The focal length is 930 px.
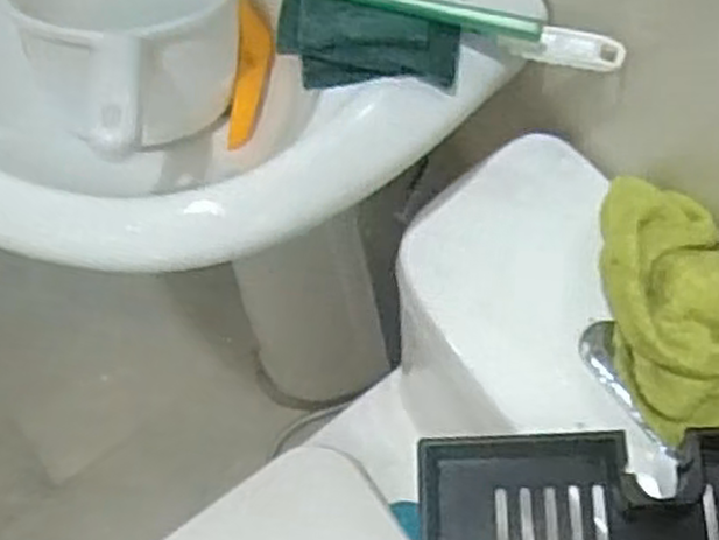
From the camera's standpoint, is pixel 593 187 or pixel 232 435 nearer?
pixel 593 187

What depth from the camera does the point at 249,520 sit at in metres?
0.826

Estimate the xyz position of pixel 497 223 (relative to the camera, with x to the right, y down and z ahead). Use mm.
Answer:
(97, -33, 649)

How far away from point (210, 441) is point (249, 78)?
2.525 feet

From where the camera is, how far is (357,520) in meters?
0.808

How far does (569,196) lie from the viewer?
65.9 cm

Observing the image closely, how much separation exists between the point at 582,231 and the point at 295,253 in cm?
46.4

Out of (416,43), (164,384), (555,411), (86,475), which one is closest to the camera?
(416,43)

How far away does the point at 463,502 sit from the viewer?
57.8cm

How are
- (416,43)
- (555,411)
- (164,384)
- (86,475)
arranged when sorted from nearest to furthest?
1. (416,43)
2. (555,411)
3. (86,475)
4. (164,384)

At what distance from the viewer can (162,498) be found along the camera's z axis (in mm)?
1271

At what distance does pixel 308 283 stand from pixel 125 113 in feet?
1.925

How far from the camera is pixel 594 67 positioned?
1.813 ft

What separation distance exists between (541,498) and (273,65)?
14.21 inches

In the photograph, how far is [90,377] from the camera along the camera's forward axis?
1434 mm

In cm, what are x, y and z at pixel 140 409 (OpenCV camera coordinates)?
(-32.5, 20.8, 141.5)

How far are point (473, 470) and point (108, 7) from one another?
0.403 meters

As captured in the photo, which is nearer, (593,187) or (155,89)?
(155,89)

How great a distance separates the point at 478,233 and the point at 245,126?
7.09 inches

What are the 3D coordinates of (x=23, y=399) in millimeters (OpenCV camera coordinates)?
(-495, 191, 1417)

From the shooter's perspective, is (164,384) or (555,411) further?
(164,384)

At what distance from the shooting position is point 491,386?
2.005 ft

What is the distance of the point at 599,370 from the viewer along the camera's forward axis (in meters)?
0.609
